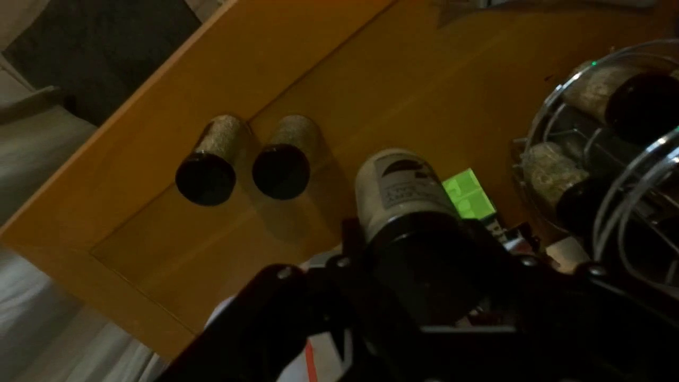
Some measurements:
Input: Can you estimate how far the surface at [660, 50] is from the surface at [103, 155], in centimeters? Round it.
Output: 52 cm
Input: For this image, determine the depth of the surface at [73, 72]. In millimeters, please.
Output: 1243 mm
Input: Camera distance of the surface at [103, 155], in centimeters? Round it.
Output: 39 cm
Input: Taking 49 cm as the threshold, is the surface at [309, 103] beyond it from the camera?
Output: no
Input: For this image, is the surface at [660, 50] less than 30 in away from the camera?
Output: yes
